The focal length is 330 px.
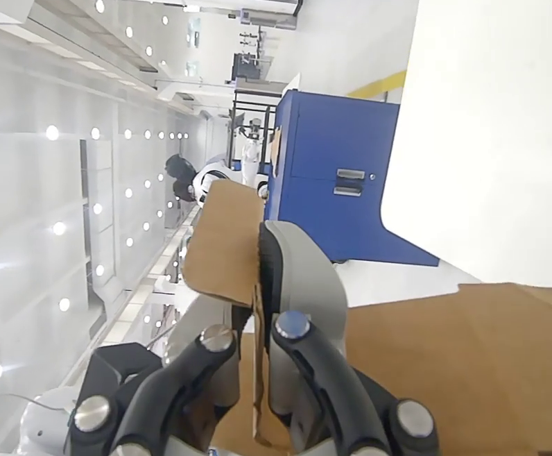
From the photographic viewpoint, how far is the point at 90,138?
19.350 ft

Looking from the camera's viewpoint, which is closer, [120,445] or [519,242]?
[120,445]

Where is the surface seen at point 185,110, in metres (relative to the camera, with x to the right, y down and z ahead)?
(-1.900, -2.569, 7.327)

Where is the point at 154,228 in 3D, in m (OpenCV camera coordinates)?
(-2.660, 0.027, 7.394)

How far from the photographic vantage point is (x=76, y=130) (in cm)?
550.4

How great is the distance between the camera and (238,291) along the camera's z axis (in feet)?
0.332

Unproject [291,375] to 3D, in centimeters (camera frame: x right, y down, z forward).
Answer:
(0.5, 3.9, 8.6)

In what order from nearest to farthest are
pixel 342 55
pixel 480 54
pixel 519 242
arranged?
pixel 519 242 < pixel 480 54 < pixel 342 55

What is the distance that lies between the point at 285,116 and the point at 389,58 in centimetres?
151.4

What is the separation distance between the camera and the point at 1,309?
3830 millimetres

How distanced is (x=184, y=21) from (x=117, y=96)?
2051mm

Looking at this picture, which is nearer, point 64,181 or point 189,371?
point 189,371

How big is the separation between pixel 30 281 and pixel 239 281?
5.498 m

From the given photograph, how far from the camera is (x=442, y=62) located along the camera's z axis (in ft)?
1.832

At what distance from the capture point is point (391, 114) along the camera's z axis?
1306 millimetres

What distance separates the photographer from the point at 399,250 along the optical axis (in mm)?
1428

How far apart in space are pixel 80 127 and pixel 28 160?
147.6 cm

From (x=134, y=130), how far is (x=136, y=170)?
2.860 ft

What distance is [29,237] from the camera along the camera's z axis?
14.325 ft

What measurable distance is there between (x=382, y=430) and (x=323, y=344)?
0.023 m

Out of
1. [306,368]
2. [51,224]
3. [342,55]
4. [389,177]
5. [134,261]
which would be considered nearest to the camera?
[306,368]

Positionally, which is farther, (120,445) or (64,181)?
(64,181)

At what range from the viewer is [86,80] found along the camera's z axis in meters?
5.799
